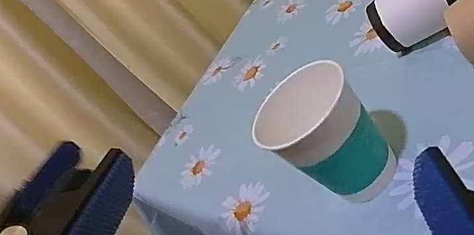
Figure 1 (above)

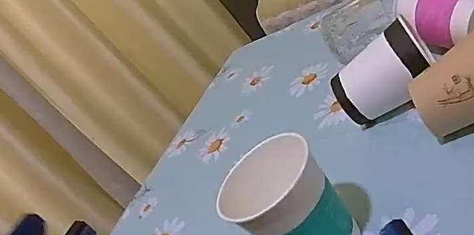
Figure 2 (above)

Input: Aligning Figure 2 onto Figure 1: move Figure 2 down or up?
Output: Up
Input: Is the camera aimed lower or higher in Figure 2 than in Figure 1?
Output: Higher
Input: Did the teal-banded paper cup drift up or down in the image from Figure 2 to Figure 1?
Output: Up
